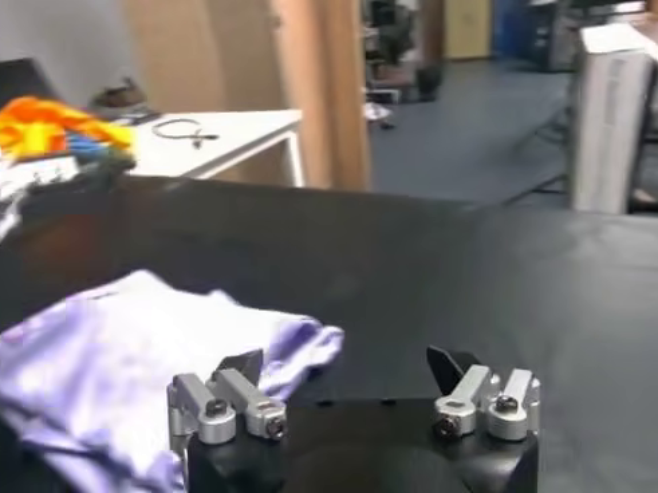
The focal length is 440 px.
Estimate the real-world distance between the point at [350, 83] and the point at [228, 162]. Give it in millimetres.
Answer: about 1299 millimetres
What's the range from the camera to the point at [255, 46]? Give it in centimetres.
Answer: about 207.3 centimetres
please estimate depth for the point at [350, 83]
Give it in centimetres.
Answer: about 221.7 centimetres
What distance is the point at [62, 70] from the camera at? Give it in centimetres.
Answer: about 359.4 centimetres
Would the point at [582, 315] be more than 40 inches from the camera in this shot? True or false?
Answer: false
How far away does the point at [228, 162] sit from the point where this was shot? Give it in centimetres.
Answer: about 112.3 centimetres
